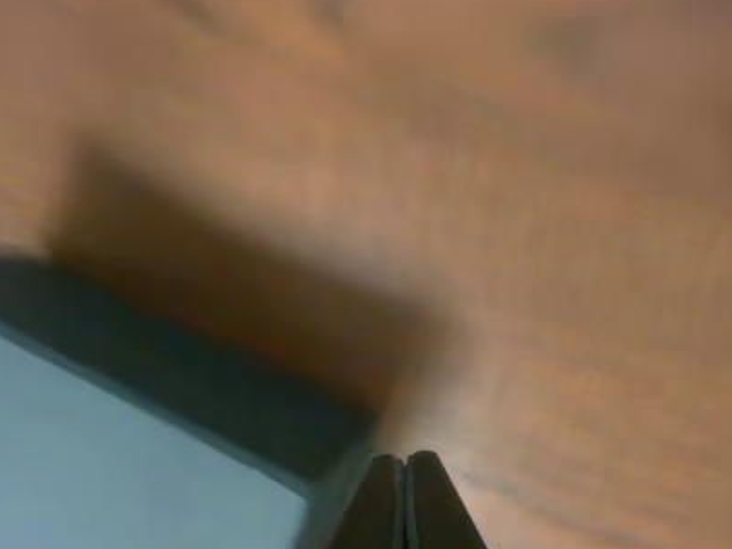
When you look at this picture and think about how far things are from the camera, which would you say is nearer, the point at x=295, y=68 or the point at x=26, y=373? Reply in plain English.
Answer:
From the camera's viewpoint, the closer of the point at x=295, y=68 and the point at x=26, y=373 is the point at x=26, y=373.
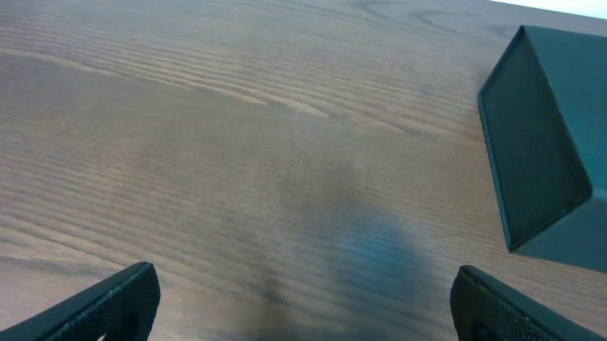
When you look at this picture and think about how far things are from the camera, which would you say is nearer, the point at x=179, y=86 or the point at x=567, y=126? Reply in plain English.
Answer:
From the camera's viewpoint, the closer of the point at x=179, y=86 and the point at x=567, y=126 is the point at x=567, y=126.
